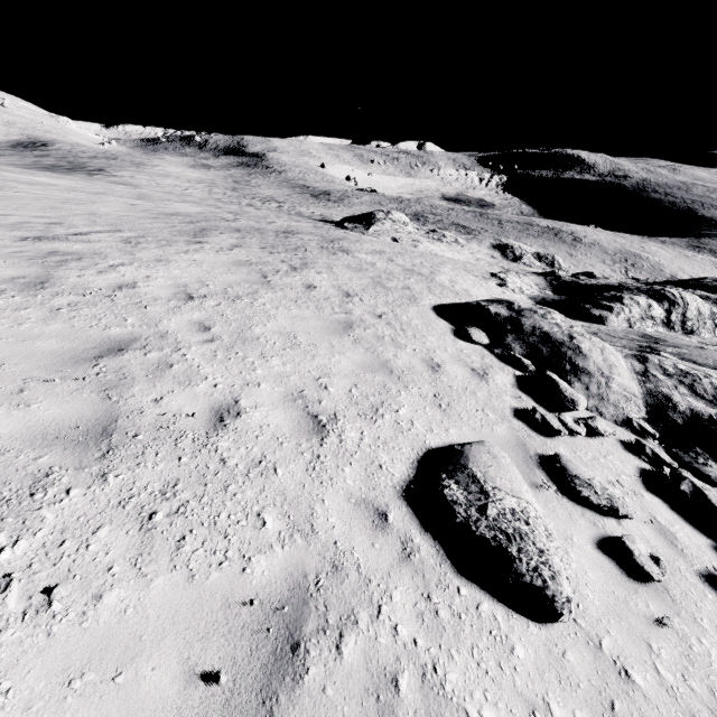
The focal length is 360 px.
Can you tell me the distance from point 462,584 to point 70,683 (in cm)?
282

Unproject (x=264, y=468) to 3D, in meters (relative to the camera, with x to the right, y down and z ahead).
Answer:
(-0.95, 1.12, 3.65)

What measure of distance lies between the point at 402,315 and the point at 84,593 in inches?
319

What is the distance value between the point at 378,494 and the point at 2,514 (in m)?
3.06

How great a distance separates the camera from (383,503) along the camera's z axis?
12.2ft

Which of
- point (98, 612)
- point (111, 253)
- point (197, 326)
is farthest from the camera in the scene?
point (111, 253)

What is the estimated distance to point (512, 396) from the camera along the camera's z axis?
23.1 feet

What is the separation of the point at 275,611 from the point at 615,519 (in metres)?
4.58

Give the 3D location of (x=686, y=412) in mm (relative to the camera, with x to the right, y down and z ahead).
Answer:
(7441, 1234, 8141)

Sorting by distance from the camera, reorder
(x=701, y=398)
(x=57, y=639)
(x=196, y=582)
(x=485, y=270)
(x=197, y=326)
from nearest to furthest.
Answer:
(x=57, y=639) < (x=196, y=582) < (x=197, y=326) < (x=701, y=398) < (x=485, y=270)

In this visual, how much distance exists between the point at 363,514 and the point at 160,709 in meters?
1.96

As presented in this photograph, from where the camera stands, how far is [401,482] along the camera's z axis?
4070 millimetres

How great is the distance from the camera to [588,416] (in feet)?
24.8

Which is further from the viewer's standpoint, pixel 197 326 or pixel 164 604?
pixel 197 326

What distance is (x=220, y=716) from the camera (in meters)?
2.06

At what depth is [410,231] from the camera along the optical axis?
1300 inches

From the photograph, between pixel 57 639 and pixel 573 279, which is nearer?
pixel 57 639

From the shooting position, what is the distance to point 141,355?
4.78 m

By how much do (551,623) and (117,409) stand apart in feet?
15.3

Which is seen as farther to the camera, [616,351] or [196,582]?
[616,351]

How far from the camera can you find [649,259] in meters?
43.0

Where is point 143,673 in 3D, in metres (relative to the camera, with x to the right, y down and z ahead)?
(-1.26, 1.86, 2.11)

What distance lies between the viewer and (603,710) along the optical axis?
8.82ft
